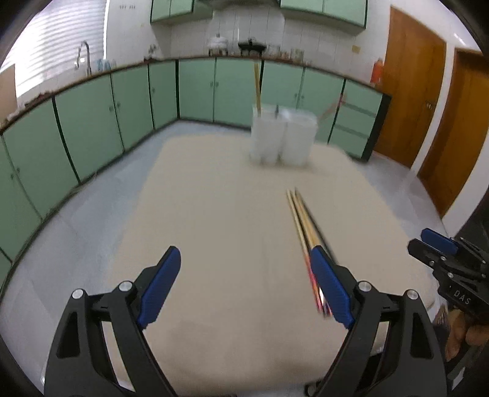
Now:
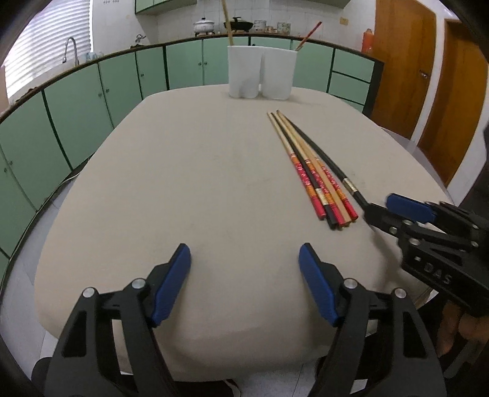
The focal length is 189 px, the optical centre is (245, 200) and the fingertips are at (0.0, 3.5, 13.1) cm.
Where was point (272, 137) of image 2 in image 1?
[288, 220]
